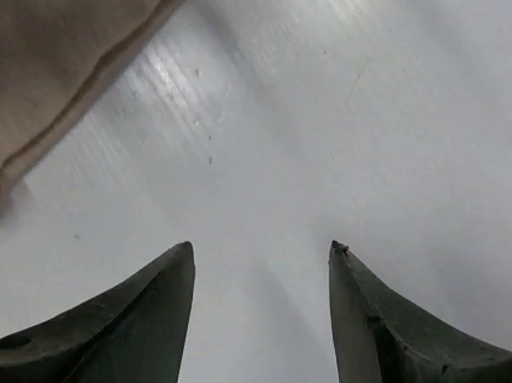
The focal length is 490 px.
the tan sock sideways distance from gripper: left by 10.0 cm
